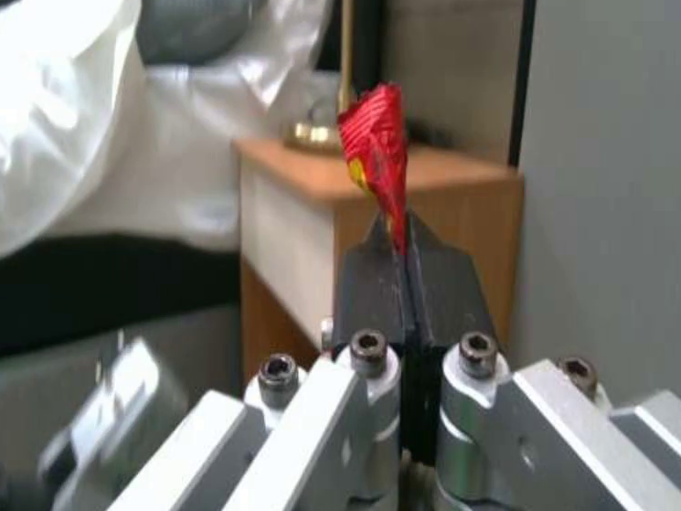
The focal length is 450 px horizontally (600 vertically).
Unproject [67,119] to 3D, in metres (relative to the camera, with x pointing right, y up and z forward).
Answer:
(-0.390, 0.147, 0.644)

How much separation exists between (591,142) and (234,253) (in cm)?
63.2

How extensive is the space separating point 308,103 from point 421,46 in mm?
232

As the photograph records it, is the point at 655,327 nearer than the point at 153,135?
Yes

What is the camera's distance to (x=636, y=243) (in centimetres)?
51.7

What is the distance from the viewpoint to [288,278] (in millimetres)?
640

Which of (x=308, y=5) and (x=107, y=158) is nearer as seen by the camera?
(x=107, y=158)

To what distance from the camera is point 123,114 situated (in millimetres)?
688

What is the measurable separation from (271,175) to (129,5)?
28.7 centimetres

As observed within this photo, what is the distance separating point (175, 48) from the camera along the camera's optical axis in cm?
80.1

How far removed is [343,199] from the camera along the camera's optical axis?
489mm

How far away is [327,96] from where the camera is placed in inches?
34.96

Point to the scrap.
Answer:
[375, 152]

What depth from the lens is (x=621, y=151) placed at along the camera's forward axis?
51.6 cm

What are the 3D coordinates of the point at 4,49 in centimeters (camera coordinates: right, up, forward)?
(-48.3, 22.3, 64.7)

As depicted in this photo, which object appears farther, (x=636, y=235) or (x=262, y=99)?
(x=262, y=99)

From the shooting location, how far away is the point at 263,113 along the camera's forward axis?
0.82m

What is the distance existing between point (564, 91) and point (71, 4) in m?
0.69
